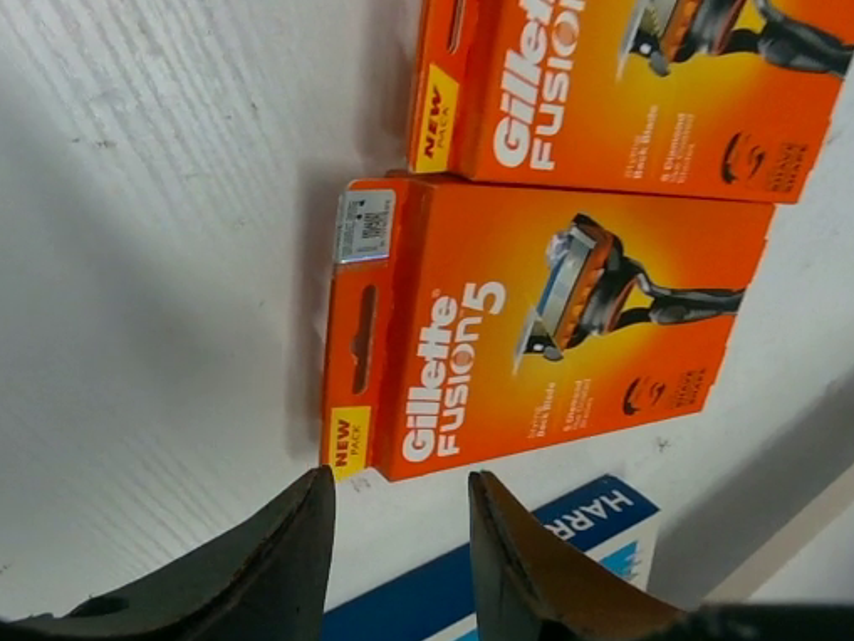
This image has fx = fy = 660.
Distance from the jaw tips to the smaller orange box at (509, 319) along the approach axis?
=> 8.0 centimetres
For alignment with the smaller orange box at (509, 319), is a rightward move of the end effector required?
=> Yep
